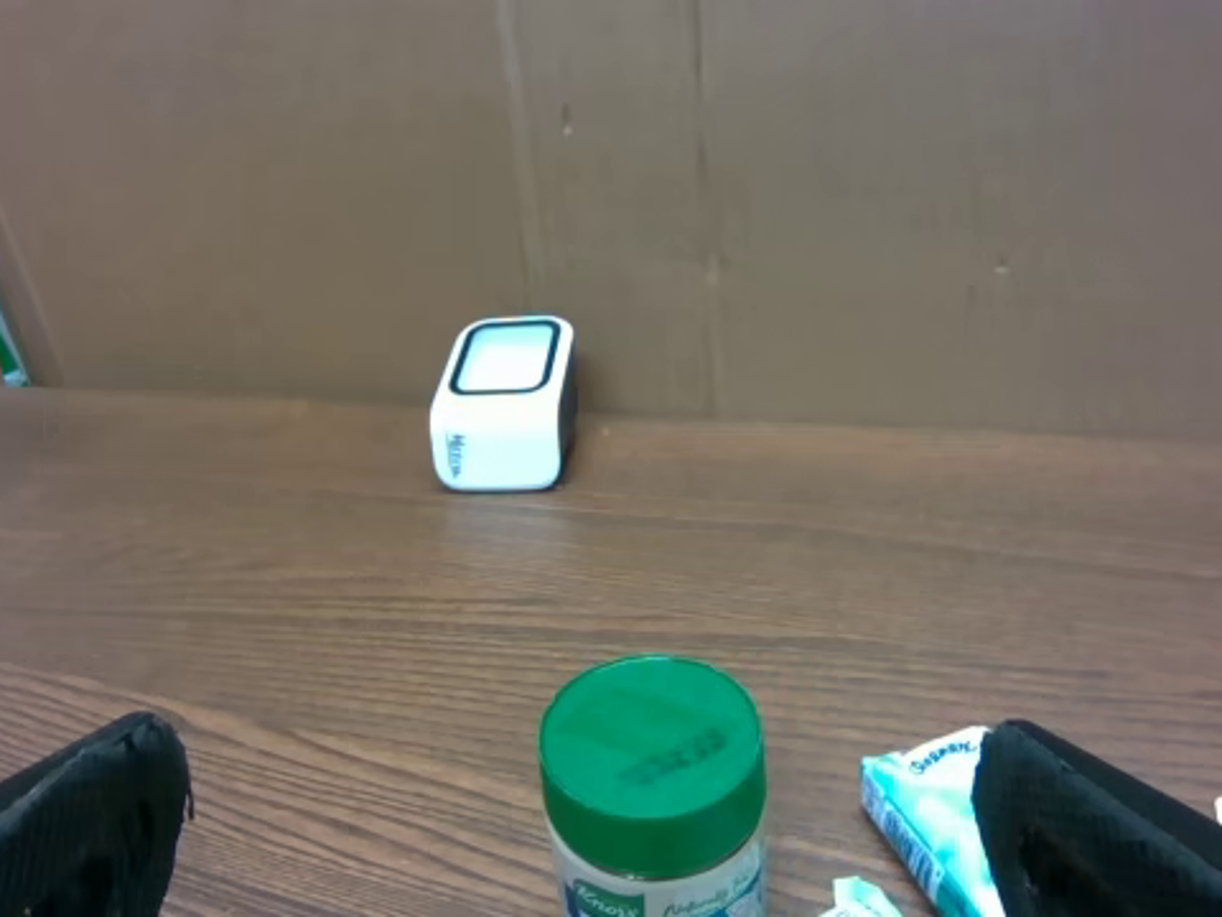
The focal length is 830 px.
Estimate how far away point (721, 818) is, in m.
0.218
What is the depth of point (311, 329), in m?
0.771
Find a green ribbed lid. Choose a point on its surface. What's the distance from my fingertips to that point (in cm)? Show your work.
Where the fingertips would meet: at (584, 757), depth ≈ 9.5 cm
Green ribbed lid: at (653, 729), depth ≈ 23.9 cm
Forward = object depth - fingertip depth = 23.9 - 9.5 = 14.4 cm
Right of the fingertips ≈ 2.0 cm
Down from the fingertips ≈ 4.5 cm
Straight-line distance = √(forward² + right² + down²) = √(14.4² + 2.0² + 4.5²) = 15.2 cm
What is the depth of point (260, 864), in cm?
30.8
